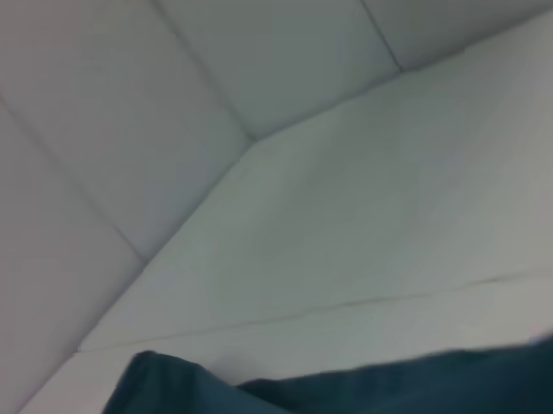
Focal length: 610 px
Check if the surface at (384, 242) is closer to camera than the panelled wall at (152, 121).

Yes

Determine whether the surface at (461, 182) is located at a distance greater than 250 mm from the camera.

Yes

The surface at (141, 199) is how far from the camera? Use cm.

I'd say 109.7 cm.

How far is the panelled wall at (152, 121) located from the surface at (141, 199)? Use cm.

15.2 cm

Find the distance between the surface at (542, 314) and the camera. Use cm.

It's 40.1 cm away.

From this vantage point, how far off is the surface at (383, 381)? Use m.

Maybe 0.441 m.

